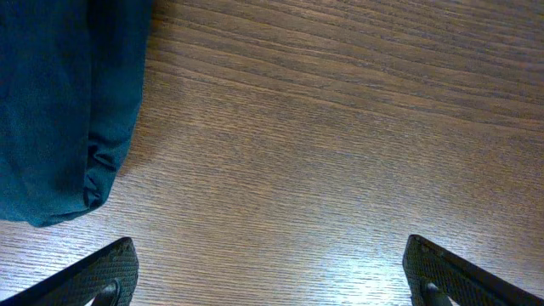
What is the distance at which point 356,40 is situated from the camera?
0.487 feet

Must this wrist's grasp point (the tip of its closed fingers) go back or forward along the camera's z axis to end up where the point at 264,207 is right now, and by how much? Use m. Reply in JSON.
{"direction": "forward", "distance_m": 0.070}

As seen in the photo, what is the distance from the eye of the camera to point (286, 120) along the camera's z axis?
0.155 m

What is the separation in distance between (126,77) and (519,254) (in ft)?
0.846

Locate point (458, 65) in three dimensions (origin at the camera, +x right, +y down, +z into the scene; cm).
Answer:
(10.4, -5.0, 15.3)

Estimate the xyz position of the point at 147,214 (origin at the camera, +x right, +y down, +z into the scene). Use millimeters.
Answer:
(-75, 36, 163)

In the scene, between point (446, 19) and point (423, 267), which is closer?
point (423, 267)

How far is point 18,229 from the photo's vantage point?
161 millimetres

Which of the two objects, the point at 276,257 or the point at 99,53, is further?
the point at 276,257

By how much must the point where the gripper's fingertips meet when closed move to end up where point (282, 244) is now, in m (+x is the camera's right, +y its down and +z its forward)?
(0.007, 0.022, 0.075)

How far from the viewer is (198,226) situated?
166mm

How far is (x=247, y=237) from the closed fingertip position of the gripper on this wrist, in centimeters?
7.7

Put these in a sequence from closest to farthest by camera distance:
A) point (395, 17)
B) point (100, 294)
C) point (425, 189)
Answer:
1. point (100, 294)
2. point (395, 17)
3. point (425, 189)

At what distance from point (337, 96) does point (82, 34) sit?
123 mm

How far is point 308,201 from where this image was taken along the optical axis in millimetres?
166

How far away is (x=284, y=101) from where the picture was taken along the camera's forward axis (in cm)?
15.3

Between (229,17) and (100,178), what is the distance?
103mm

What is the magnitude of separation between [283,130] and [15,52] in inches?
4.59

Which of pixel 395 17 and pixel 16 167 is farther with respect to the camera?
pixel 395 17

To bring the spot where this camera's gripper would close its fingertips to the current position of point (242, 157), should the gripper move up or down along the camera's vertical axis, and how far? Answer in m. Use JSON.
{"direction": "up", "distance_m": 0.031}

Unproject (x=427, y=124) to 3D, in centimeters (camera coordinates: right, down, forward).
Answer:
(9.0, -1.7, 16.0)

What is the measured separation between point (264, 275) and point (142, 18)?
158mm

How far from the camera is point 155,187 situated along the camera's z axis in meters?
0.160

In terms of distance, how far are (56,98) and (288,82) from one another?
0.343ft

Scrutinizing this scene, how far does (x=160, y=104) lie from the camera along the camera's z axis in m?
0.150

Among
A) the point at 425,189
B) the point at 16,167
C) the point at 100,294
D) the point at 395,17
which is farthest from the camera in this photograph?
the point at 425,189

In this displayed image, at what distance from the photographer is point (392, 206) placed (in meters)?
0.169
